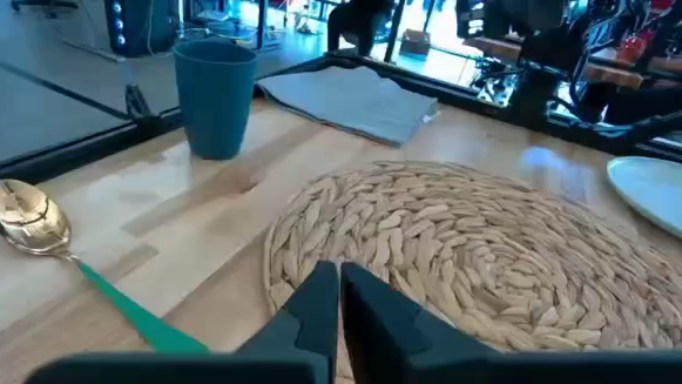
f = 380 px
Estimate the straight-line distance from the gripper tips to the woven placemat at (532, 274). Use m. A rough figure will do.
Approx. 0.25 m
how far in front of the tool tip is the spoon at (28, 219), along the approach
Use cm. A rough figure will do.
Approx. 15 cm
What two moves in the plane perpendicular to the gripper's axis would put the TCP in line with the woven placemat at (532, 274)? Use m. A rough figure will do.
0.16 m right, 0.09 m down
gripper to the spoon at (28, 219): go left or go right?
Left
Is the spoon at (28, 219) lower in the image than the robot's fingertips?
No
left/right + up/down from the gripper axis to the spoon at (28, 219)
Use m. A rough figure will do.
0.20 m left, 0.04 m down
